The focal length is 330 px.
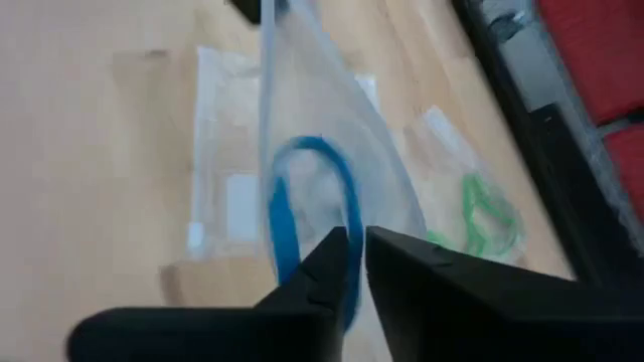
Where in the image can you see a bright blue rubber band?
[301,196]

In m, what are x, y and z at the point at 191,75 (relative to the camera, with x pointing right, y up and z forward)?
(-0.101, 0.081, 0.247)

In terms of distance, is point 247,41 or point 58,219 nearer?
point 58,219

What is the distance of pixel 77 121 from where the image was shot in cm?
21.2

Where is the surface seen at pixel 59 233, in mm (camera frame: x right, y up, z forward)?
(-157, -30, 192)

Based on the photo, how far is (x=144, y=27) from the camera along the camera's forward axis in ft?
0.80

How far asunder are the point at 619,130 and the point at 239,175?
117.3cm

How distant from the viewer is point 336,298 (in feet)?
0.20

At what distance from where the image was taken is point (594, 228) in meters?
0.59

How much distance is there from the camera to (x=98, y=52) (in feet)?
0.75

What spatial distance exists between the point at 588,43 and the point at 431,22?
939 mm

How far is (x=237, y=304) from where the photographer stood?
8.46 inches

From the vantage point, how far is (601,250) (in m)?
0.58

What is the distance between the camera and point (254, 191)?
0.24 m

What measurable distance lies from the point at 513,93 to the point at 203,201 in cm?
33.3

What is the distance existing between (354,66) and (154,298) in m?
0.25

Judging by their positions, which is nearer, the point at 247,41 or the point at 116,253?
the point at 116,253
